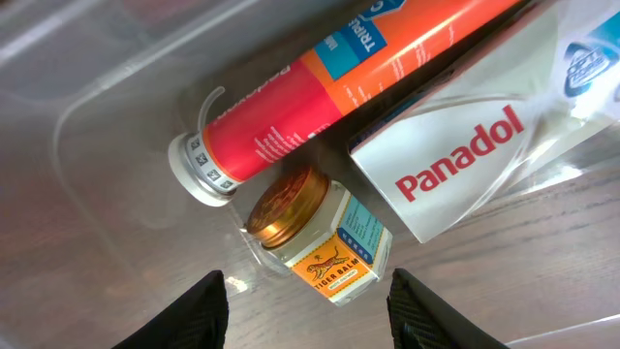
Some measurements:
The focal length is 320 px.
Q1. how far is the white Panadol box near 465,156 off the gripper centerline, left or right?
A1. 58 millimeters to the right

Q2. Is the target, the orange tube near 358,85, left or right of where the fingers are?
A2. Right

Q3. What offset, measured in the gripper's frame, separates the fingertips from the small Tiger Balm jar near 325,237?
A3. 6 millimeters to the right; 1 millimeter up; 23 millimeters forward

Q4. Can you tell how far the orange tube near 358,85 is from the camera?
A4. 107 millimeters

Q5. Find the depth of the white Panadol box near 465,156.
A5. 115 millimeters

